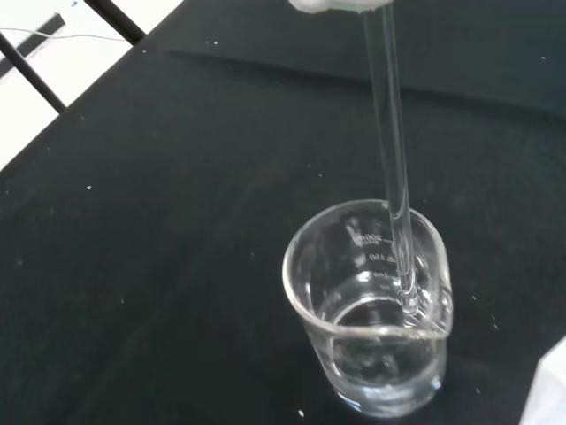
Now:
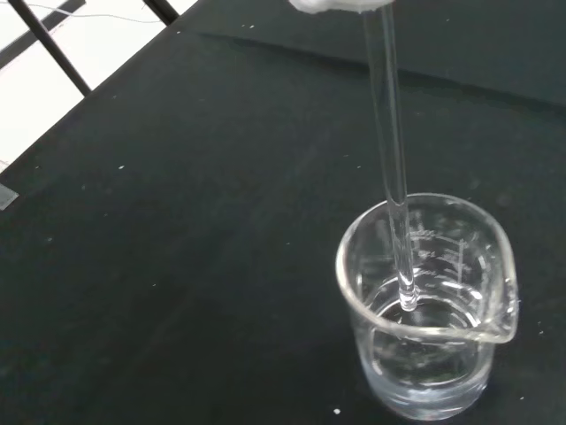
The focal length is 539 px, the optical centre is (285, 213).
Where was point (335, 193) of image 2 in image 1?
[297, 202]
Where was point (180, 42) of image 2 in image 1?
[146, 62]
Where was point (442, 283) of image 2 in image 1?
[394, 284]
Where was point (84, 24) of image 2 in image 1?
[63, 45]
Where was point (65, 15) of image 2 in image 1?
[45, 37]
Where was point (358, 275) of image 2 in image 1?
[306, 285]
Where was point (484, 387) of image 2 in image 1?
[438, 381]
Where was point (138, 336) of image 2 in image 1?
[107, 353]
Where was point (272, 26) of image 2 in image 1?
[234, 41]
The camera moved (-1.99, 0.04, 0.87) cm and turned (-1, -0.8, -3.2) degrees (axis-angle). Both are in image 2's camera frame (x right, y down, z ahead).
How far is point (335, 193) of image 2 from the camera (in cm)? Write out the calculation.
Same point in image 1: (297, 202)
Lens distortion: small
Without the rotation = (297, 202) rotated by (1, 0.8, 3.2) degrees = (305, 193)
Shift in x = 305 − 335 = -30 px
Pixels from centre = 305 − 285 = 20 px
Depth = (focal length × move right − pixels from centre × move ahead) / shift = (539 × (-1.99) − 20 × 0.87) / (-30) = (-1072.61 − 17.4) / (-30) = -1090.01 / (-30) = 36.3 cm
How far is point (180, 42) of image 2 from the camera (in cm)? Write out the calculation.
Same point in image 1: (146, 62)
Lens distortion: small
Without the rotation = (146, 62) rotated by (1, 0.8, 3.2) degrees = (162, 45)
Shift in x = 162 − 180 = -18 px
Pixels from centre = 162 − 285 = -123 px
Depth = (focal length × move right − pixels from centre × move ahead) / shift = (539 × (-1.99) − (-123) × 0.87) / (-18) = (-1072.61 − (-107.01)) / (-18) = -965.6 / (-18) = 53.6 cm
